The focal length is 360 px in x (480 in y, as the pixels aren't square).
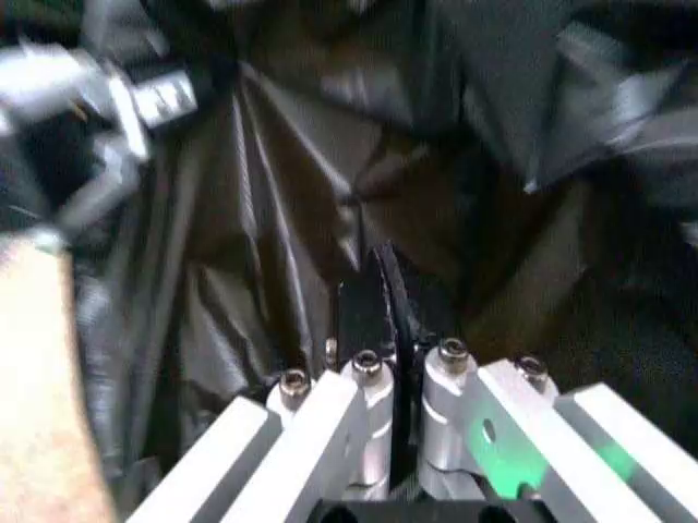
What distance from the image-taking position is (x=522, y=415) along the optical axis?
0.216 ft

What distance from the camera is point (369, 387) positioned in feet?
0.273

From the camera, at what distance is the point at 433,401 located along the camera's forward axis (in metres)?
0.086

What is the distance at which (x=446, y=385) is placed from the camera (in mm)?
83
